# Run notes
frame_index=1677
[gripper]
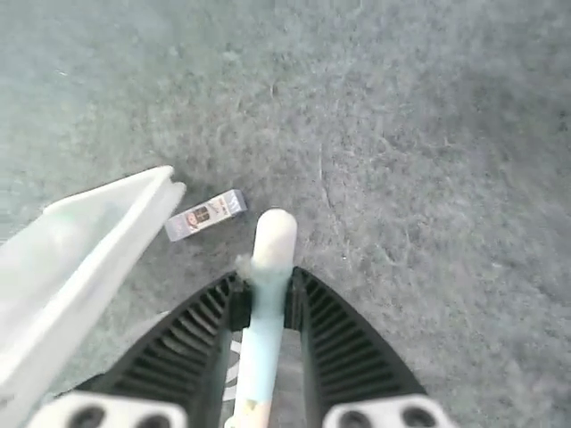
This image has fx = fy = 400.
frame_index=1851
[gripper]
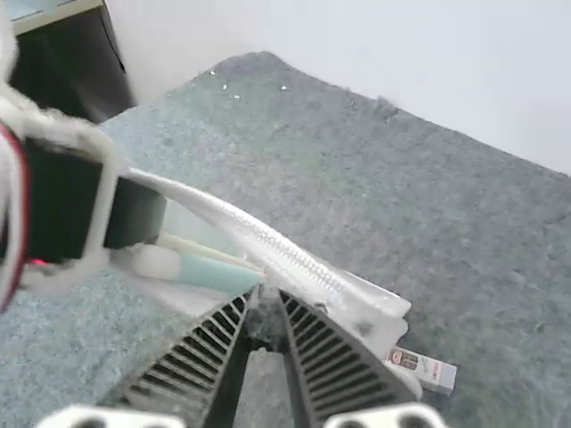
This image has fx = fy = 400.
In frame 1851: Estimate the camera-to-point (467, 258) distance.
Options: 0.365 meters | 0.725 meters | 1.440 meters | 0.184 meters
0.365 meters
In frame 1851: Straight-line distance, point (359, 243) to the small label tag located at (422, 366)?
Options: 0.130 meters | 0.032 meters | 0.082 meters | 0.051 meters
0.130 meters
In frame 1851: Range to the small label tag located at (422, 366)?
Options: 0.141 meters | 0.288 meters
0.288 meters
